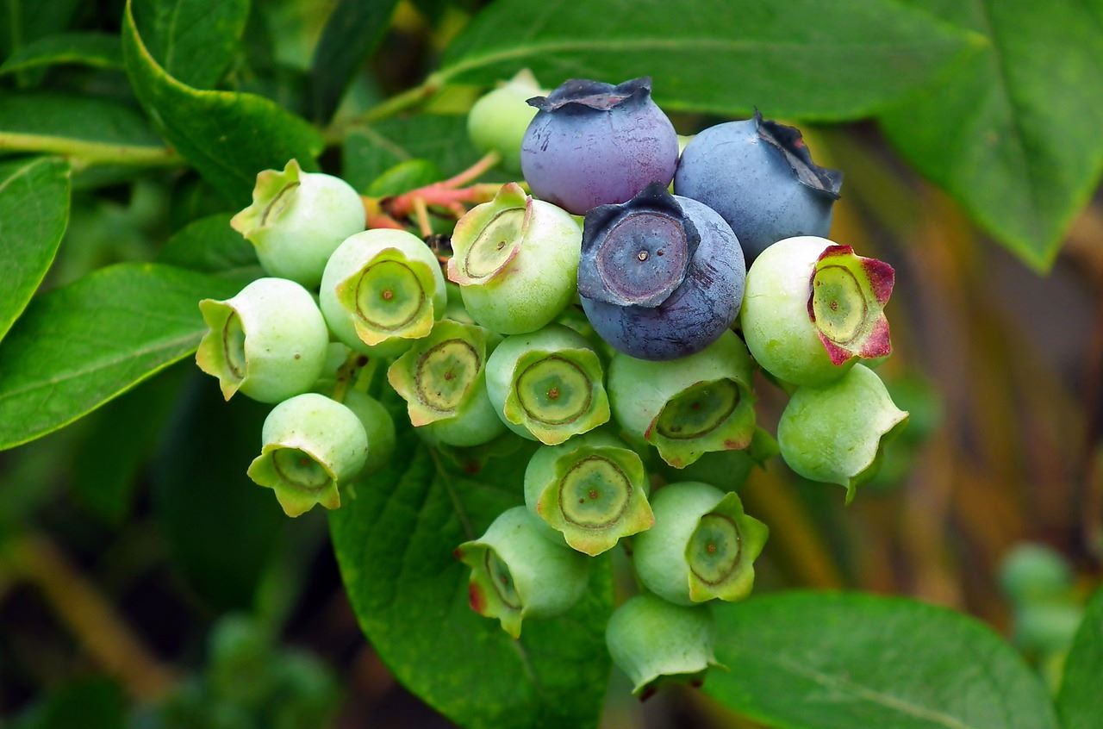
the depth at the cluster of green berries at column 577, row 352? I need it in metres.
0.154
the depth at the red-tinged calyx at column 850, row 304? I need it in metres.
0.152
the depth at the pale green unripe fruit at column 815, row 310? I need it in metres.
0.149
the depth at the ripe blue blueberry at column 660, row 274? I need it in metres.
0.147
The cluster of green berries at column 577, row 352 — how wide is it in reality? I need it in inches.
2.4
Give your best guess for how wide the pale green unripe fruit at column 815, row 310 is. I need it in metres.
0.013
